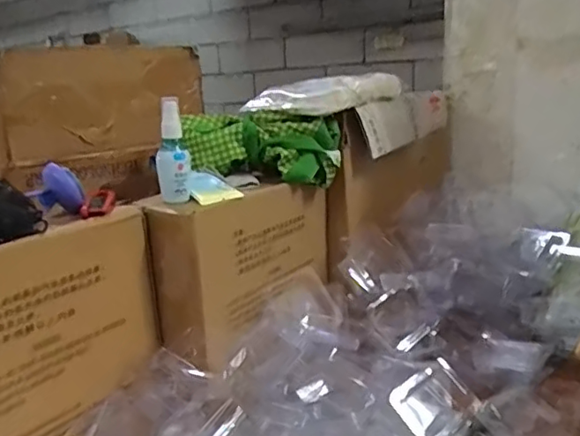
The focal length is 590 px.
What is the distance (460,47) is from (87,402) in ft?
2.88

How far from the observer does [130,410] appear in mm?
666

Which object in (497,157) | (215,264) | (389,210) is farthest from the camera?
(497,157)

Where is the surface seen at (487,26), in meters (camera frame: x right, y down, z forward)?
(0.355, -0.345, 1.058)

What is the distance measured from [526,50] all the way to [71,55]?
73.9 cm

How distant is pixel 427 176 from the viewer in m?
1.04

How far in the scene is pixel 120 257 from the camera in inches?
25.47

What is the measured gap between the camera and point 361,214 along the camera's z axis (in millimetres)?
913

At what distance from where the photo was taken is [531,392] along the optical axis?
0.71 metres

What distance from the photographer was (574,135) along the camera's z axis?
0.99 meters

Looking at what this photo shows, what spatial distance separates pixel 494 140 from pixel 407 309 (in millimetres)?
430

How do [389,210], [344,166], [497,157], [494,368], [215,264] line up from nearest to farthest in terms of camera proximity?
[215,264]
[494,368]
[344,166]
[389,210]
[497,157]

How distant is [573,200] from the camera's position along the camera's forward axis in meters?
0.91

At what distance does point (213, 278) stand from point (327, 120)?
11.05 inches

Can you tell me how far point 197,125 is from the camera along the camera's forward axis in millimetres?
838

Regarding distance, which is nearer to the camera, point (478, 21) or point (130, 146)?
point (130, 146)

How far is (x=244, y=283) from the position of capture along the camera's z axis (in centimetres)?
74.0

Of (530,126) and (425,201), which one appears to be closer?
(425,201)

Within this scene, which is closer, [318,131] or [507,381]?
[507,381]

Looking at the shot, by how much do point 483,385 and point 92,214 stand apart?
0.50 m

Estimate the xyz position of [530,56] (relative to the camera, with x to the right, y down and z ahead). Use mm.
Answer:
(410, -276, 1004)

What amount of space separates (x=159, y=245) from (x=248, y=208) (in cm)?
11.7

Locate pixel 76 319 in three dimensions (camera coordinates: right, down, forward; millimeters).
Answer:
(-223, 106, 612)
